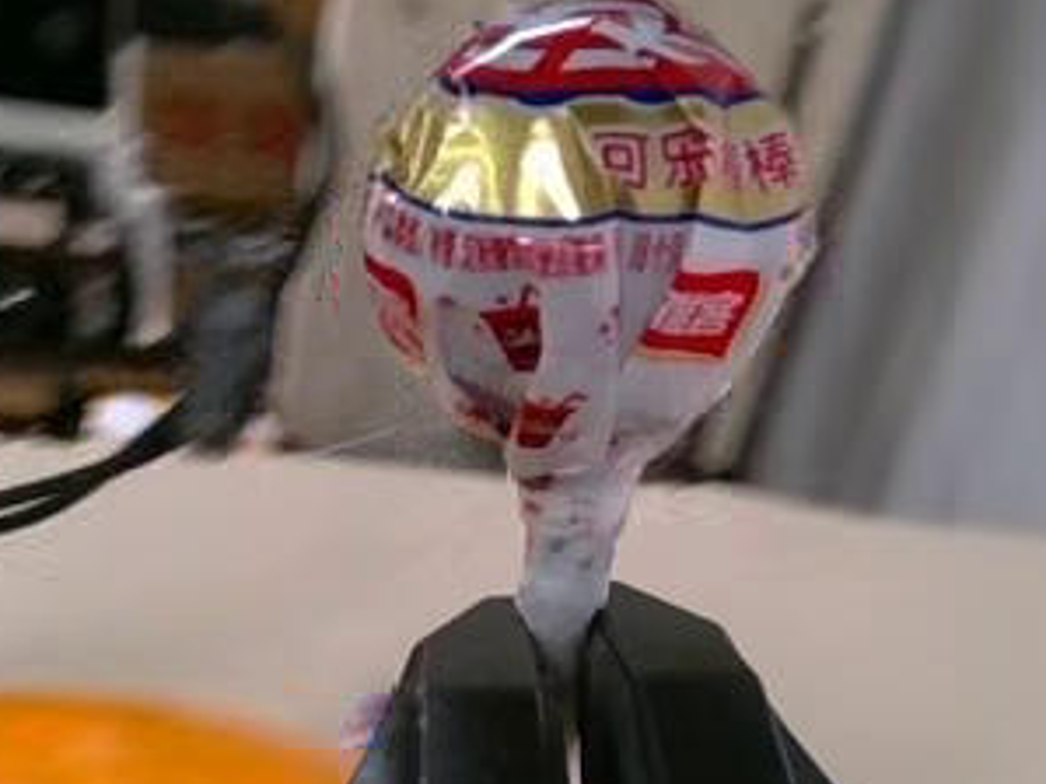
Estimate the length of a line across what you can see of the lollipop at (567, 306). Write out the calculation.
Physical size ≈ 2.8 cm
Endpoints: (367, 186), (721, 398)
Apparent size = √((721 − 367)² + (398 − 186)²) = 413 px
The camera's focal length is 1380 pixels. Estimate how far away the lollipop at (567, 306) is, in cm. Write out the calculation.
Distance from the camera = focal length × physical size / apparent size = 1380 × 2.8 / 413 = 9.4 cm
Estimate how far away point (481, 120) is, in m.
0.092
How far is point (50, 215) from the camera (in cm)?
28.3
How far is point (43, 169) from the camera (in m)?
0.280
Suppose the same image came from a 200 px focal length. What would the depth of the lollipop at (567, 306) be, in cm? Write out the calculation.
Distance from the camera = focal length × physical size / apparent size = 200 × 2.8 / 413 = 1.4 cm
